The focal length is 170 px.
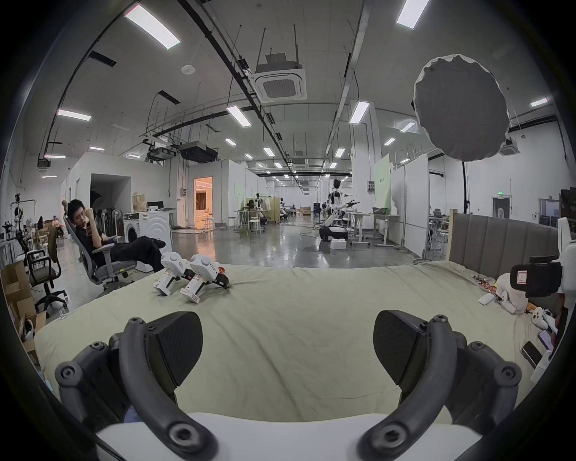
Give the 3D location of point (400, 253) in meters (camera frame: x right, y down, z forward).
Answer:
(2.197, 0.439, 2.855)

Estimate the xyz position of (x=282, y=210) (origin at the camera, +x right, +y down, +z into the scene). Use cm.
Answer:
(-24.1, -85.8, 717.4)

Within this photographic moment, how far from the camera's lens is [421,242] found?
7.633ft

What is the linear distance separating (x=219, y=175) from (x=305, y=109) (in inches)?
173.07

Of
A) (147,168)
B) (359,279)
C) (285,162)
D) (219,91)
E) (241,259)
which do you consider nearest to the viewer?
(359,279)

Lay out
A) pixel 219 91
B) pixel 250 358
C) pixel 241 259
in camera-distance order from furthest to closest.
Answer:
pixel 219 91, pixel 241 259, pixel 250 358

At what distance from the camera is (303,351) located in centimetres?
36.1

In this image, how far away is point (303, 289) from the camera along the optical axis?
727mm

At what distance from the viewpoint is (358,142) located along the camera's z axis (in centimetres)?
532.5

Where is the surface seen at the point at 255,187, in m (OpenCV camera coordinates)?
(-1.526, -1.988, 7.549)

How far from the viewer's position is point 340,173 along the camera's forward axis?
683.7cm

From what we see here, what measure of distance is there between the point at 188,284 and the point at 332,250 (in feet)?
10.238

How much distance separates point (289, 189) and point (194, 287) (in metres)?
7.135

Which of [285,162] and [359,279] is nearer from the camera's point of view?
[359,279]

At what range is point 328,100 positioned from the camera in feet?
15.854

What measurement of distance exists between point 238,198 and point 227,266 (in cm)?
658.7

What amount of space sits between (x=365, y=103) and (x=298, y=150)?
479.6 centimetres

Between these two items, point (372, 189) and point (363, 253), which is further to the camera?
point (372, 189)

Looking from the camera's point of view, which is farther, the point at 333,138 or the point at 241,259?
the point at 333,138

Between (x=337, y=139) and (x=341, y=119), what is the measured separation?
2.918ft

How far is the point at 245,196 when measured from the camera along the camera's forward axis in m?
7.527

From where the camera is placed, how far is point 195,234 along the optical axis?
212.71 inches

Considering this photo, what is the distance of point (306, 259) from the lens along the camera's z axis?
2.913m
